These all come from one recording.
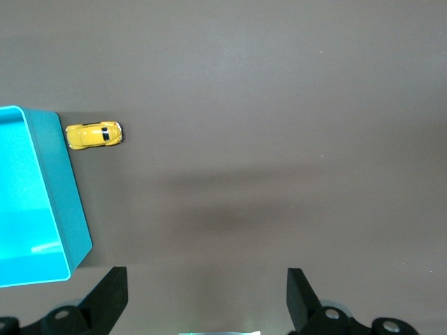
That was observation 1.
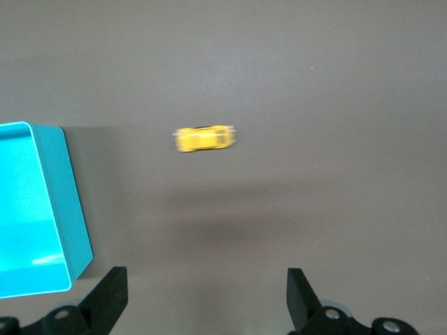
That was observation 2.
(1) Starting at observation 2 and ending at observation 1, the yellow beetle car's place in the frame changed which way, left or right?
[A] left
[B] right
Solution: [A] left
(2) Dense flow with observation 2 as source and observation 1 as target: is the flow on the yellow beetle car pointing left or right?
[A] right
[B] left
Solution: [B] left
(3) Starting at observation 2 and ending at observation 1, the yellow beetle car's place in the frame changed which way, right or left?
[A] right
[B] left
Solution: [B] left
